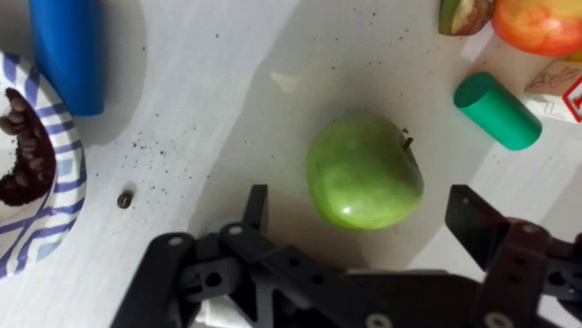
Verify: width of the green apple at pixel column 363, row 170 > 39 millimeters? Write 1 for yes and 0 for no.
1
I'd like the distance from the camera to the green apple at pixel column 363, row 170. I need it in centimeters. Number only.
19.0
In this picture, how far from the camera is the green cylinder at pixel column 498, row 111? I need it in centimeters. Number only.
22.1
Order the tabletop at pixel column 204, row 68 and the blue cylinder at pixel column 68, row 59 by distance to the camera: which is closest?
blue cylinder
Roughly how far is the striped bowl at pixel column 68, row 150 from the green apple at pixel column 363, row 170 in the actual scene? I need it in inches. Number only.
6.1
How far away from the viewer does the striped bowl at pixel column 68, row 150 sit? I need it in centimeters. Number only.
16.9
